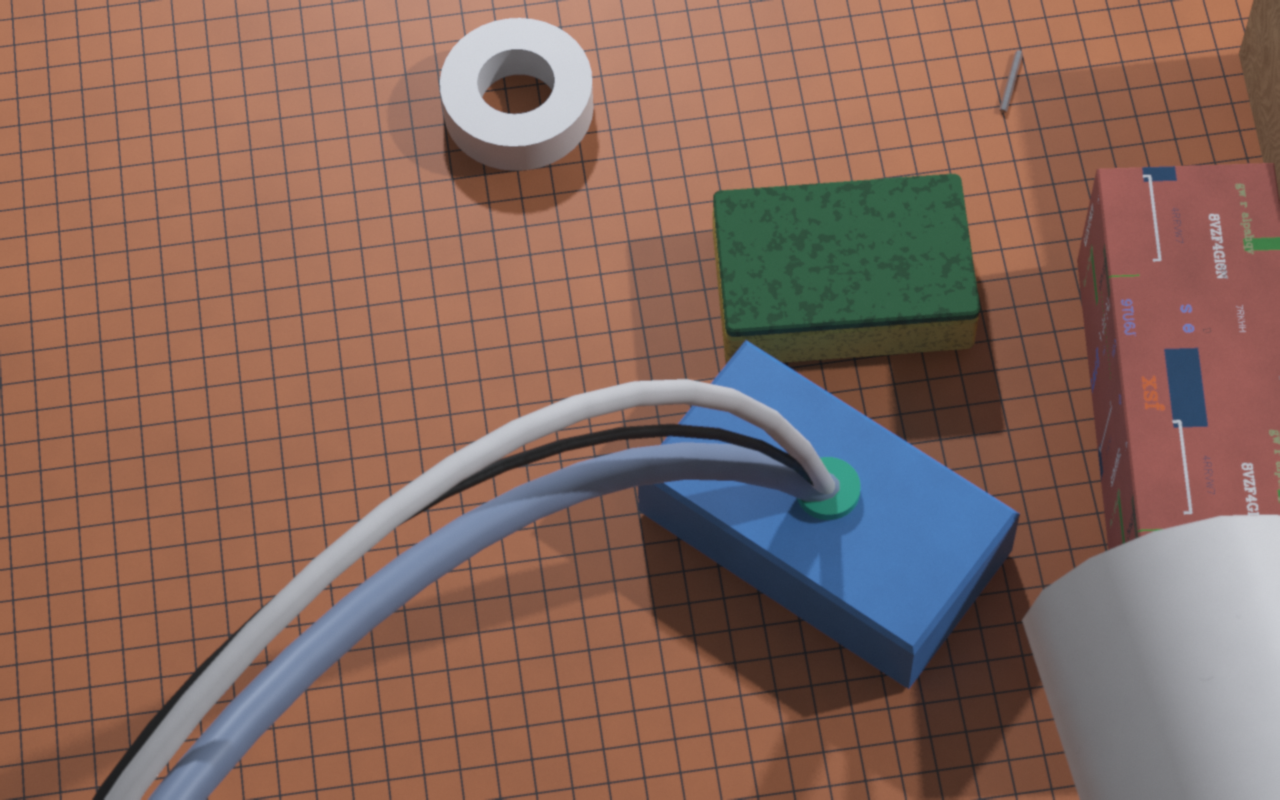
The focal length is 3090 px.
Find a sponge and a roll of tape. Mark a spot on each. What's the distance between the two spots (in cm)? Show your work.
Sponge: pixel (846, 268), depth ≈ 121.0 cm
Roll of tape: pixel (509, 57), depth ≈ 128.0 cm
Difference in the image plane ≈ 16.2 cm
Depth difference = 128.0 - 121.0 = 7.0 cm
Straight-line distance = √(difference in the image plane² + depth difference²) = √(16.2² + 7.0²) = 17.6 cm
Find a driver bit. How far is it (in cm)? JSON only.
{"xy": [1011, 81], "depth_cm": 128.2}
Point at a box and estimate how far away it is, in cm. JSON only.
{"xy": [1183, 343], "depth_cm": 114.6}
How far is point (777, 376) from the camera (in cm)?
118.2
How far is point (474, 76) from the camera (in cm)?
126.9
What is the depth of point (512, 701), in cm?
116.2
